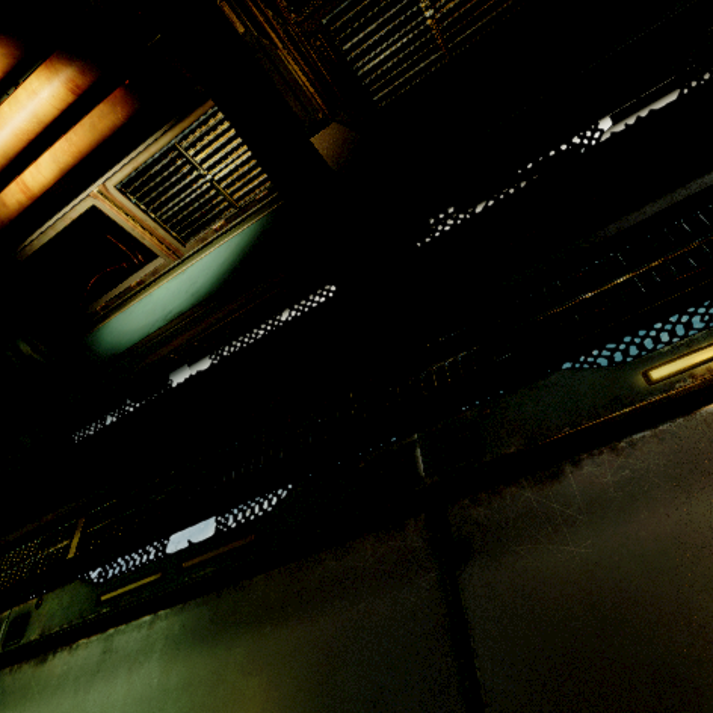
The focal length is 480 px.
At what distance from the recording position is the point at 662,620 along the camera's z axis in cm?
156

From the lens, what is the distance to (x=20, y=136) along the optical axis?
3861 mm

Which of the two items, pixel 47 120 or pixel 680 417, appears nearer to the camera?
pixel 680 417

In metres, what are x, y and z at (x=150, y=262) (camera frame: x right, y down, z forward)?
(-1.94, -0.89, 4.82)

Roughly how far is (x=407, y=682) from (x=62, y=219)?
14.1 feet

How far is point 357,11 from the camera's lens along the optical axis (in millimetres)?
3423

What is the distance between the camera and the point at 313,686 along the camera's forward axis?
7.12ft

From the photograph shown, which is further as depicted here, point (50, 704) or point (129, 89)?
point (129, 89)

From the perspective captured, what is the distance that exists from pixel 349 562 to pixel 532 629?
0.95 m

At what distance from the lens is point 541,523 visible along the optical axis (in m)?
1.97

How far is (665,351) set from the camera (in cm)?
200

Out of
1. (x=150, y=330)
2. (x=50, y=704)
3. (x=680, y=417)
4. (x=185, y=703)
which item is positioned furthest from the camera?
(x=150, y=330)

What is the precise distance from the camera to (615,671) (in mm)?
1561

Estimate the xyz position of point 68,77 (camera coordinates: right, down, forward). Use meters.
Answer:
(-1.97, -1.92, 3.58)

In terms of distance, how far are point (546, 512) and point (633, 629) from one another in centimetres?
51

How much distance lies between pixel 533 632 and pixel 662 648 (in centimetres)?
44

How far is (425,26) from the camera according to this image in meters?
3.50

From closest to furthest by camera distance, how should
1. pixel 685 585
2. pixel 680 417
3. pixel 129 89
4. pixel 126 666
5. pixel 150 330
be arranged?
1. pixel 685 585
2. pixel 680 417
3. pixel 126 666
4. pixel 129 89
5. pixel 150 330

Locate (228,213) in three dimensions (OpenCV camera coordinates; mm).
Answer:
(-1093, -1238, 4375)

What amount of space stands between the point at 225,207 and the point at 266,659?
11.7 ft

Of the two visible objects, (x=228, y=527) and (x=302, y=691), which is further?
(x=228, y=527)

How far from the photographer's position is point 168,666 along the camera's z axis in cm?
273

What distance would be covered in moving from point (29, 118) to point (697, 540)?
4793mm
